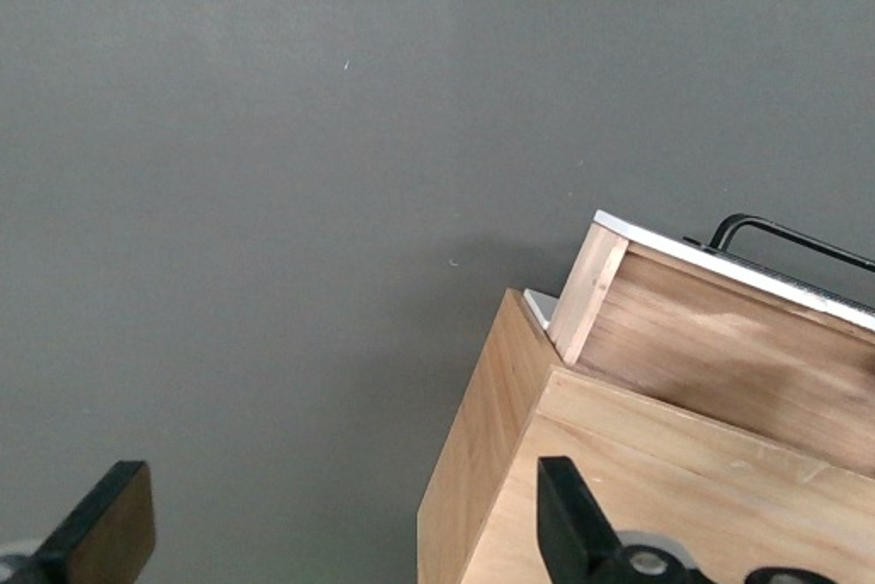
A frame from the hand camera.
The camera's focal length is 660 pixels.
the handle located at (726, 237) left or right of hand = Right
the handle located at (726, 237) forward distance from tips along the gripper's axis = 30 cm
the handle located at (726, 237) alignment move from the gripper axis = Right 25 cm, then up 5 cm
